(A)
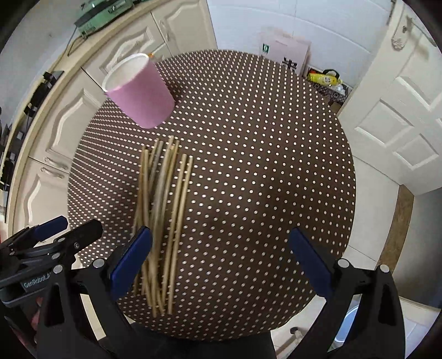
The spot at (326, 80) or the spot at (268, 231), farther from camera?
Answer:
The spot at (326, 80).
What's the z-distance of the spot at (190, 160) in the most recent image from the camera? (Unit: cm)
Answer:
Around 24.6 centimeters.
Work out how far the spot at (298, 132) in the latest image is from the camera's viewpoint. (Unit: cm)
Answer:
Around 23.4 centimeters.
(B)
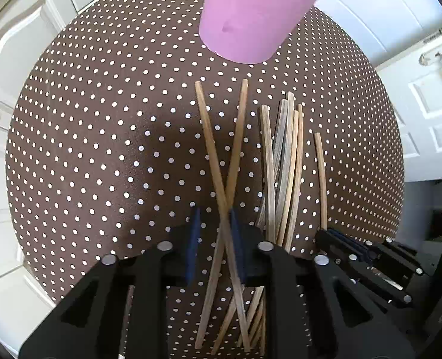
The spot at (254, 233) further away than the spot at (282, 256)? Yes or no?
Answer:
Yes.
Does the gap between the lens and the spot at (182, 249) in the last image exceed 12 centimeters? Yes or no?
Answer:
No.
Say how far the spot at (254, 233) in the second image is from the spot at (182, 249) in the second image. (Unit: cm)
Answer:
Around 4.0 centimeters.
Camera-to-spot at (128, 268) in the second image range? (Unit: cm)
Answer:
Around 7.1 centimeters.
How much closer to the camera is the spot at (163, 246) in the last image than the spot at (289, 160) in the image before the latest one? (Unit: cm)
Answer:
14.4 centimeters.
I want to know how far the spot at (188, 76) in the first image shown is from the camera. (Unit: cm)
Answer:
Around 29.3 centimeters.
